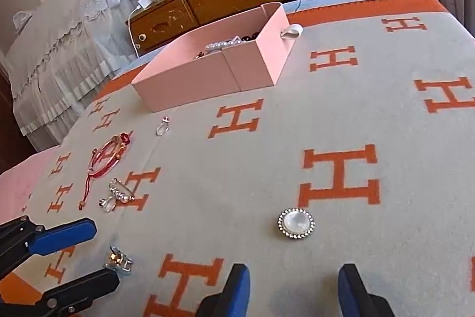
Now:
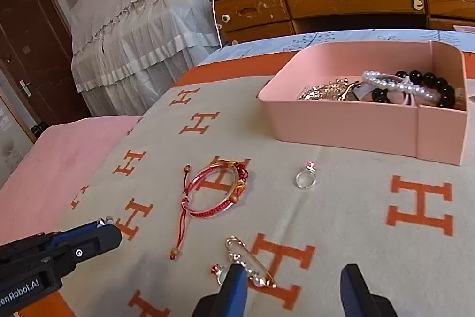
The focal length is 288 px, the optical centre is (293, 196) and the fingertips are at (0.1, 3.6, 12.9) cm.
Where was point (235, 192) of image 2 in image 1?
[118, 151]
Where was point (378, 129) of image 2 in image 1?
[207, 78]
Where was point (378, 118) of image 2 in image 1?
[203, 70]
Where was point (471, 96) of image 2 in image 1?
[285, 33]
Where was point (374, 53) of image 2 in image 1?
[226, 28]
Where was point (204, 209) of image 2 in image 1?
[100, 169]
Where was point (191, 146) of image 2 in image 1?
[99, 136]
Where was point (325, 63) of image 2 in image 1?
[191, 48]
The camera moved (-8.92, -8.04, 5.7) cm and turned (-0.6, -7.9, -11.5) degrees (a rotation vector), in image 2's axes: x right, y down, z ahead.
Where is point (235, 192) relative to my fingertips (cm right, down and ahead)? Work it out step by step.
Same point in image 1: (118, 151)
Lens distortion: too large to triangulate
Estimated depth ~ 23.2 cm
Right of the camera = (x - centre x) * depth / focal length = (235 - 293) * 23.2 / 288 = -4.7 cm
Down from the camera = (y - centre y) * depth / focal length = (192 - 196) * 23.2 / 288 = -0.3 cm
Offset = (right, down, depth) - fingertips = (-4.7, -0.3, 23.2) - (0.1, 3.6, 12.9) = (-4.8, -3.9, 10.3) cm
Would closing now pinch that exact spot? no
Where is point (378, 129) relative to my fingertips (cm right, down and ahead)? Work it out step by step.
Same point in image 1: (207, 78)
Lens distortion: too large to triangulate
Estimated depth ~ 20.7 cm
Right of the camera ~ 6.4 cm
Down from the camera ~ -5.1 cm
Offset = (right, down, depth) - fingertips = (6.4, -5.1, 20.7) - (0.1, 3.6, 12.9) = (6.3, -8.7, 7.8) cm
Would closing now pinch that exact spot? no
